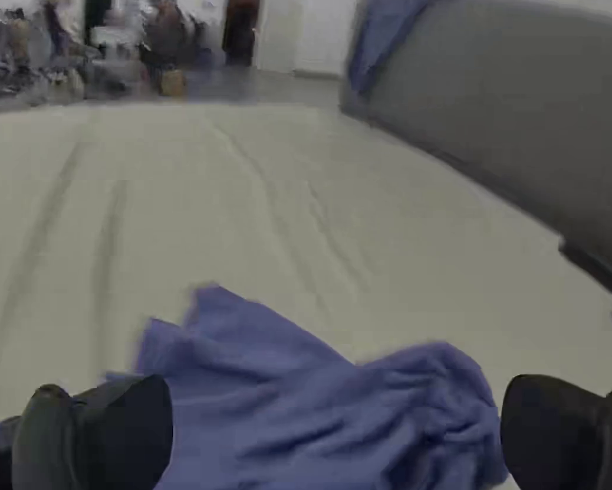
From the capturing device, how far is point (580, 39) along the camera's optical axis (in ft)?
1.482

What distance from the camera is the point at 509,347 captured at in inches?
12.98

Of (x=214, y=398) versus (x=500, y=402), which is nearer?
(x=214, y=398)

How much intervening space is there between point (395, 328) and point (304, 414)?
164 millimetres

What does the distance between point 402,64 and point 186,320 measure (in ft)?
3.312

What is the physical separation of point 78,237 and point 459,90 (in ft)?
2.981

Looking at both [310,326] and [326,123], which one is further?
[326,123]

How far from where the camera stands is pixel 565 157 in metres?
0.552

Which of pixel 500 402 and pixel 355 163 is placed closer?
pixel 500 402

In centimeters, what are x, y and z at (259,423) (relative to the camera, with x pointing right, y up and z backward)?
(-3.3, -12.1, -20.9)

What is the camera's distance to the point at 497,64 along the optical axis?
25.77 inches

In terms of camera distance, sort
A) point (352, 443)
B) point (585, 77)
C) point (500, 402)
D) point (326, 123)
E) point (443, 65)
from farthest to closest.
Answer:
point (326, 123) > point (443, 65) > point (585, 77) > point (500, 402) > point (352, 443)

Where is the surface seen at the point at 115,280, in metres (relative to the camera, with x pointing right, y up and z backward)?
(-0.204, -0.040, -0.324)

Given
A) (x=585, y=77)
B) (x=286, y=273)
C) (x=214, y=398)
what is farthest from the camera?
(x=585, y=77)

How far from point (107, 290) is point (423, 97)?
0.945 meters

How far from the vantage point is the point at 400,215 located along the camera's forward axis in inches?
22.15

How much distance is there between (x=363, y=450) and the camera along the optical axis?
0.142 metres

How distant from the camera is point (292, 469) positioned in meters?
0.135

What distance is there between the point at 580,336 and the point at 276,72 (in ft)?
24.215

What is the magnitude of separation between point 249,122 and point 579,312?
894 mm

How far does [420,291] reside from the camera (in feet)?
1.304

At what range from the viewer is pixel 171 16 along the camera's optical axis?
3101 mm

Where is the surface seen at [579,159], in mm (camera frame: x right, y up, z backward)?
(562, 168, -521)
